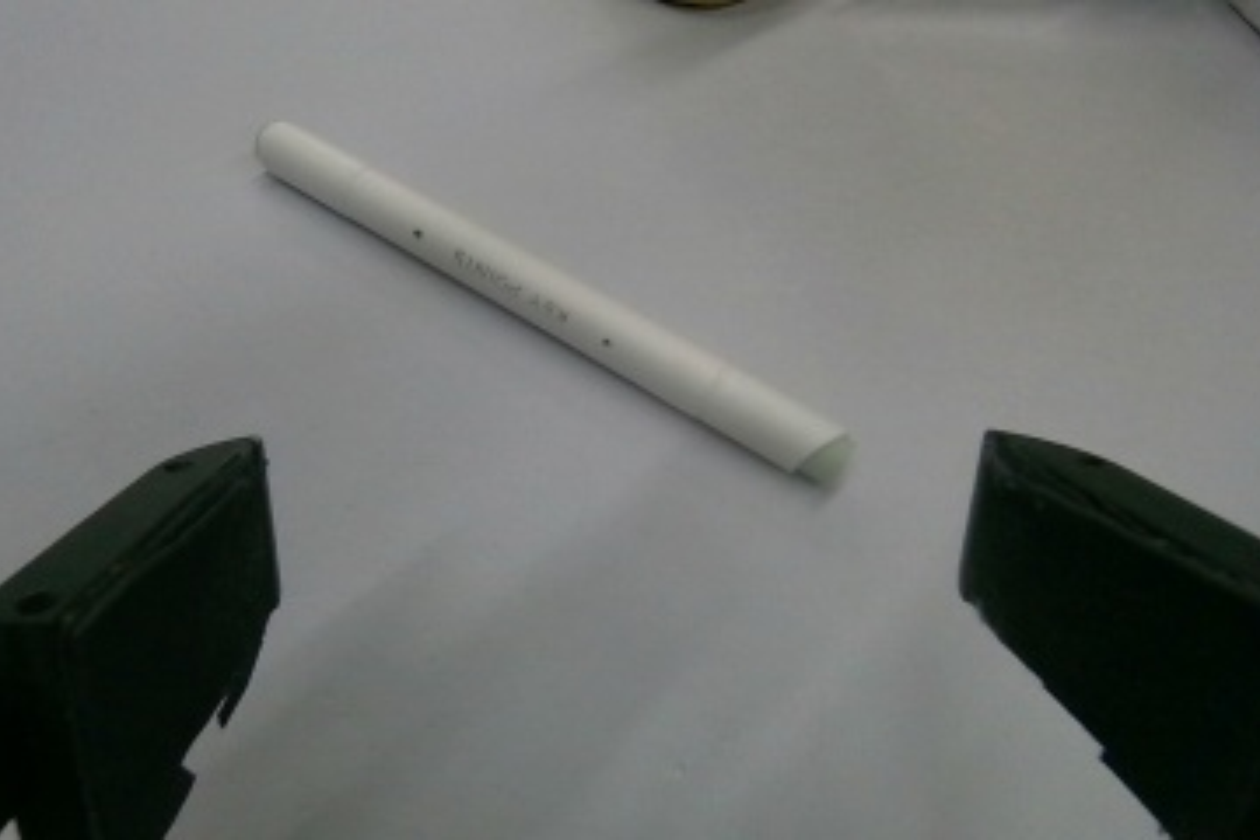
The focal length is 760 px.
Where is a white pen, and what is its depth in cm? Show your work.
Location: (551, 299)
Edges: (261, 134), (845, 467)
Apparent size = sqrt((845 - 261)^2 + (467 - 134)^2) = 672 px
True size: about 14.5 cm
Distance = focal length * true size / apparent size = 760 * 14.5 / 672 = 16.4 cm
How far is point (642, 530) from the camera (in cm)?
14.0
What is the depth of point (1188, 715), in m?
0.064
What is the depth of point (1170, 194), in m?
0.221
